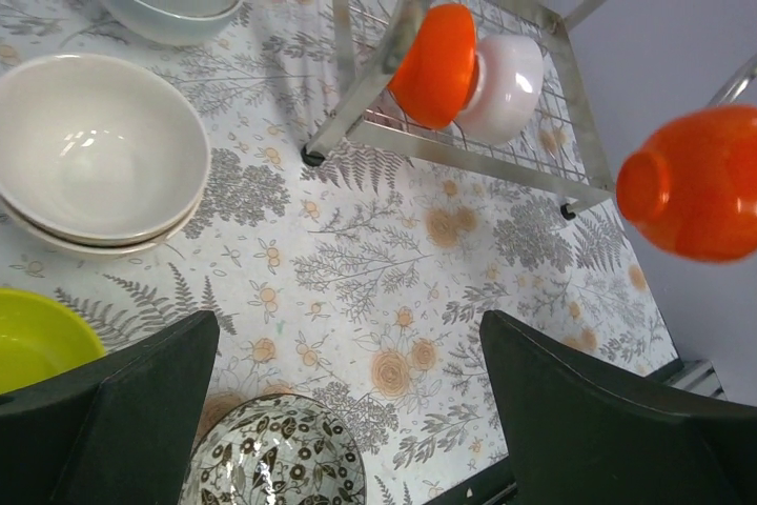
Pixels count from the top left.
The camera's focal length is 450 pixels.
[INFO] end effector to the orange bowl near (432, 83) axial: 289 mm.
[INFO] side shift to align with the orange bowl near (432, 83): Right: 67 mm.
